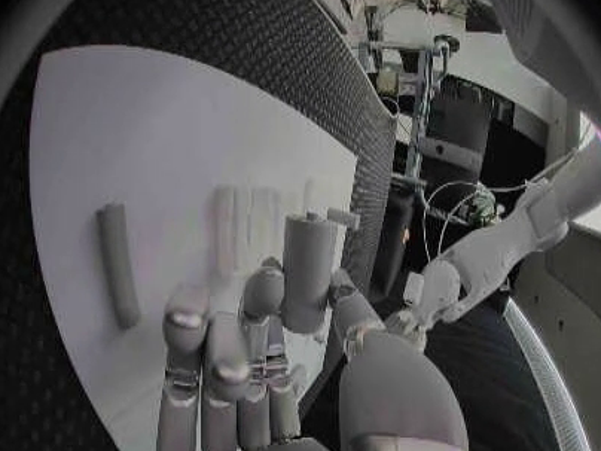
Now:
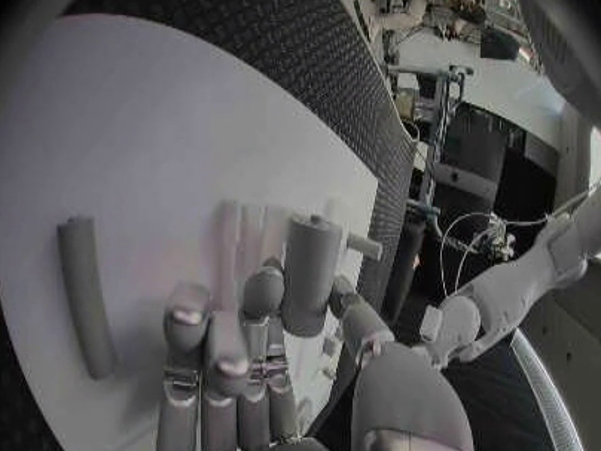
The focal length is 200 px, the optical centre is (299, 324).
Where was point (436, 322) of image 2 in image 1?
[418, 287]
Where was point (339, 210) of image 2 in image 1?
[321, 189]
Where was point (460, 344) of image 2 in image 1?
[442, 305]
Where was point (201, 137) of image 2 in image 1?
[202, 139]
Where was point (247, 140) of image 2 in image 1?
[238, 137]
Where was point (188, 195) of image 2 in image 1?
[194, 185]
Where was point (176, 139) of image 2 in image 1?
[183, 142]
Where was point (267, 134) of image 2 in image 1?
[253, 130]
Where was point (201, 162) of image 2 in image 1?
[203, 159]
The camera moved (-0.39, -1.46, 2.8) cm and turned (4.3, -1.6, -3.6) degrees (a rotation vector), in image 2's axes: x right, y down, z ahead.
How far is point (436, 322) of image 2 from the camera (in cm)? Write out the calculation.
In image 1: (418, 287)
Lens distortion: too large to triangulate
Estimated depth ~ 28.4 cm
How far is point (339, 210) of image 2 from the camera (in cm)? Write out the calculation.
In image 1: (321, 189)
Lens distortion: too large to triangulate
Estimated depth ~ 20.0 cm
